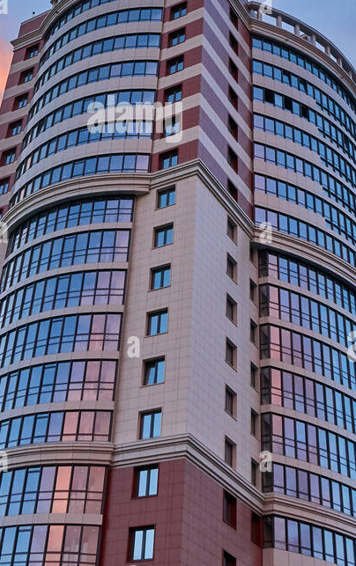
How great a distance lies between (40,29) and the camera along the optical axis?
72162 millimetres

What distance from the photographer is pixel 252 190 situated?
59650mm

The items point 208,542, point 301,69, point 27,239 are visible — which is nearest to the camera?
point 208,542

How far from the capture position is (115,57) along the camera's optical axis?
5865cm

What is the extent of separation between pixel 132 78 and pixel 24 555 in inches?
1202

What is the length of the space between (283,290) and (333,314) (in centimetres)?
468

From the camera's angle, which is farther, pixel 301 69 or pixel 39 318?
pixel 301 69

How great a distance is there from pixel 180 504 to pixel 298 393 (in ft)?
44.7

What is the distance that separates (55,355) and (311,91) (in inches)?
1220

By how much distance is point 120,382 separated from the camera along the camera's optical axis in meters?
48.4

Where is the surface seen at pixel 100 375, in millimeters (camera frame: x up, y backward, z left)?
(-5013, -48333, 4316)

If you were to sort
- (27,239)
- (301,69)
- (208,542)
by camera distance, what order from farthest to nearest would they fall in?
1. (301,69)
2. (27,239)
3. (208,542)

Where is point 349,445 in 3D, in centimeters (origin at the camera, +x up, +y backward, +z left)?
(-994, -5599, -1060)

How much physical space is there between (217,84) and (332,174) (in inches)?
480

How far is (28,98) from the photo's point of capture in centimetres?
7078

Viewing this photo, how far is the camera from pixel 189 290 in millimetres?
49057

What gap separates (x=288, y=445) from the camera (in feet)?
173

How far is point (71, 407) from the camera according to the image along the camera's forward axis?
1881 inches

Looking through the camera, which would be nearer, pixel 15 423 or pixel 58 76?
pixel 15 423

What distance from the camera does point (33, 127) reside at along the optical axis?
6159 cm

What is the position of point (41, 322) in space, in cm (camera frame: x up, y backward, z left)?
(-230, -5123, 805)

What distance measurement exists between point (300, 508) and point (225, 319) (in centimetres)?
1122
